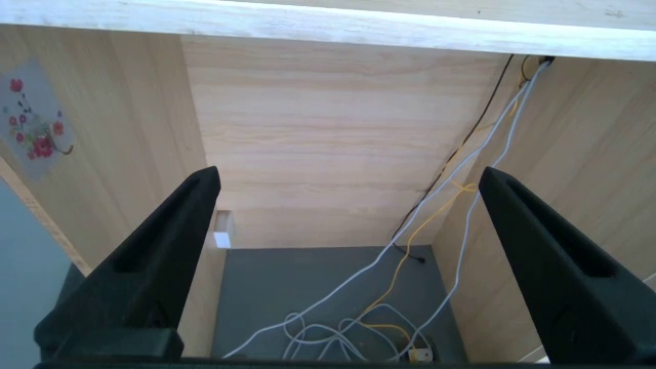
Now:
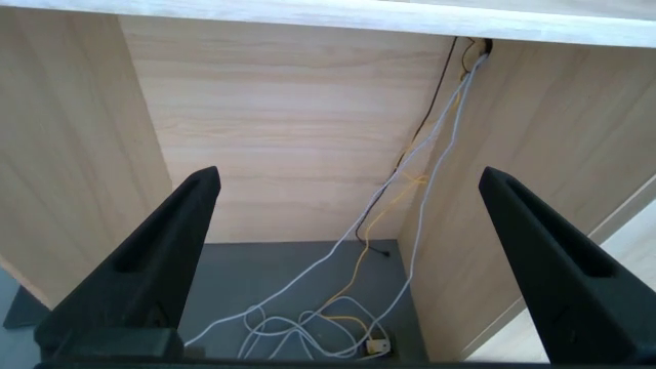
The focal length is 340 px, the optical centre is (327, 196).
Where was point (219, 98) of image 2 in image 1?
[270, 106]
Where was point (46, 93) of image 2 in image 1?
[126, 109]
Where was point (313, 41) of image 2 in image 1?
[371, 48]
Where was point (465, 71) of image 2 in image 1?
[525, 78]
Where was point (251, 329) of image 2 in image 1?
[292, 337]
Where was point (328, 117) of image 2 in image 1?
[377, 124]
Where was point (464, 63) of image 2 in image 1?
[524, 70]
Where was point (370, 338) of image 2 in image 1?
[413, 348]
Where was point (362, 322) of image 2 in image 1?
[404, 330]
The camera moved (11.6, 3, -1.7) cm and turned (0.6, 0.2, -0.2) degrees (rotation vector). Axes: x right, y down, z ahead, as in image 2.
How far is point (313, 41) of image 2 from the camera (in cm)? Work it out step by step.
Match in image 1: (371, 48)
Lens distortion: small
Corrected for the turn = (371, 48) rotated by (-0.6, -0.2, 0.2) degrees = (370, 52)
Disparity in x = 370 - 313 = 57 px
Pixels from centre = 370 - 327 = 43 px
Depth = (focal length * move right - pixels from centre * move ahead) / disparity = (340 * 11.6 - 43 * (-1.7)) / 57 = (3944 - (-73.1)) / 57 = 4017.1 / 57 = 70.5 cm
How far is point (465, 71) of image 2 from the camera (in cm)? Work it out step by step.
Match in image 1: (525, 78)
Lens distortion: small
Corrected for the turn = (525, 78) rotated by (-0.6, -0.2, 0.2) degrees = (523, 83)
Disparity in x = 523 - 465 = 58 px
Pixels from centre = 523 - 327 = 196 px
Depth = (focal length * move right - pixels from centre * move ahead) / disparity = (340 * 11.6 - 196 * (-1.7)) / 58 = (3944 - (-333.2)) / 58 = 4277.2 / 58 = 73.7 cm
